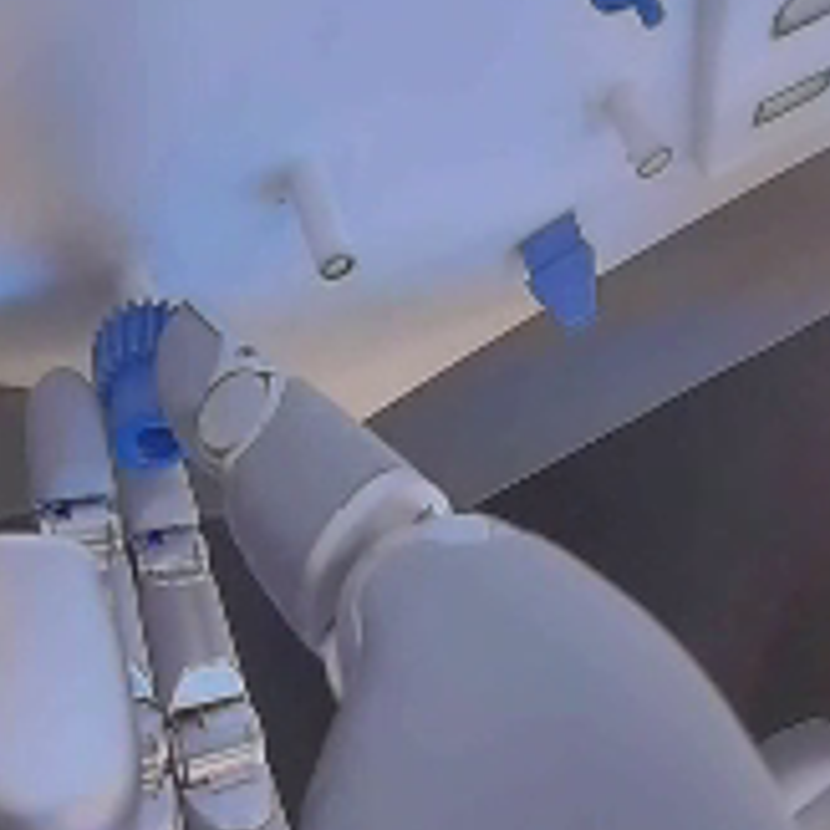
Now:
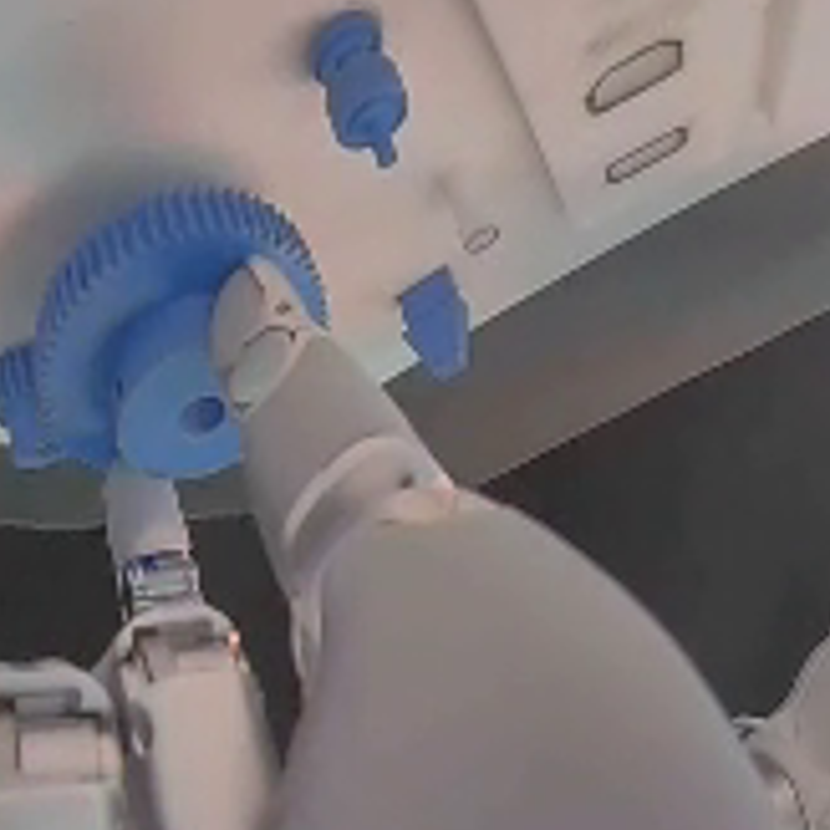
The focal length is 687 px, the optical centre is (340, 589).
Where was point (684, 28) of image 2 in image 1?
out of view
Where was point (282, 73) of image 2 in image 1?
out of view
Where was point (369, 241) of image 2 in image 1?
[515, 170]
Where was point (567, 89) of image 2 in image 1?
[764, 2]
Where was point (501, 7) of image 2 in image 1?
out of view
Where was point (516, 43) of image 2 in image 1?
out of view
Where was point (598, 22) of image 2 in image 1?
out of view
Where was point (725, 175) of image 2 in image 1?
out of view
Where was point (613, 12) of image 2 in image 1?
out of view
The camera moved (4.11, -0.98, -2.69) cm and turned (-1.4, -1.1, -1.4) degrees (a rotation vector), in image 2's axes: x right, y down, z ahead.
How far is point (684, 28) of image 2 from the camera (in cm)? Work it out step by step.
Same point in image 1: out of view, so can't triangulate
Depth ~ 11.5 cm
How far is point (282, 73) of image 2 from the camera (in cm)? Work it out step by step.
Same point in image 1: out of view, so can't triangulate
Depth ~ 10.9 cm
